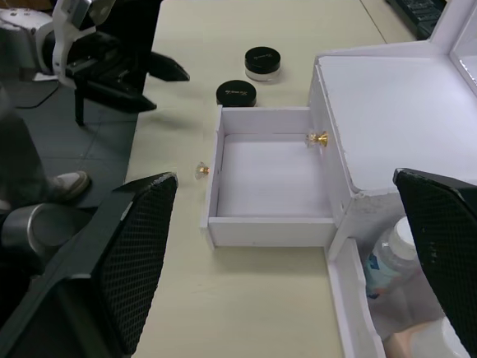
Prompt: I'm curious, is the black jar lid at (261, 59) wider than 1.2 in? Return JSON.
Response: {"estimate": true}

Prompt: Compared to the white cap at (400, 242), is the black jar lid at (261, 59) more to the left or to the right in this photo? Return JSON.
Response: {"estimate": "left"}

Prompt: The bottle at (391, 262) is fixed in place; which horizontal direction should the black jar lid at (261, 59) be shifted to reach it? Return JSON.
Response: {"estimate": "right"}

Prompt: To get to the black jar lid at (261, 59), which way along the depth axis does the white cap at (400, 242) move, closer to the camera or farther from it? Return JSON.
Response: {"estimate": "farther"}

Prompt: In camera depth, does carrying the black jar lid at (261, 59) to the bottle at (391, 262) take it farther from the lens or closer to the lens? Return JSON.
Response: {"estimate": "closer"}

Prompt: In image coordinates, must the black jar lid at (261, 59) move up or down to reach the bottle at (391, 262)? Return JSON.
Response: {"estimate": "down"}

